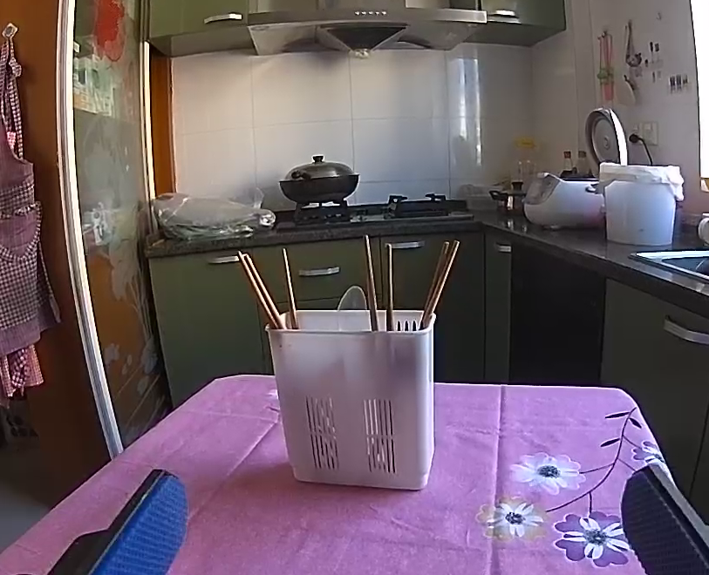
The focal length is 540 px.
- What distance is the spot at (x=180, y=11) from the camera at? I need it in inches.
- 73.9 inches
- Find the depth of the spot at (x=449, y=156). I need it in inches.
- 97.3 inches
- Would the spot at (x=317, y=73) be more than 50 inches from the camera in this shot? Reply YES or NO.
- YES
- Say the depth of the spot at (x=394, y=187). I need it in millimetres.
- 2472 millimetres
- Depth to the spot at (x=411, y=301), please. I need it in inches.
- 80.1 inches
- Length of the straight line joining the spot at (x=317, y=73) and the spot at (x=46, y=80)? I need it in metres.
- 1.359 metres
